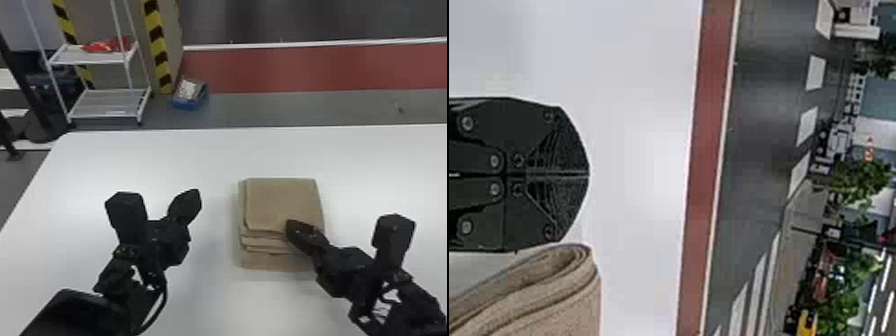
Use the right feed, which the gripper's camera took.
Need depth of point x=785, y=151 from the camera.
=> 5665mm
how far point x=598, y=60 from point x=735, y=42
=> 2917mm
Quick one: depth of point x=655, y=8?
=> 391mm
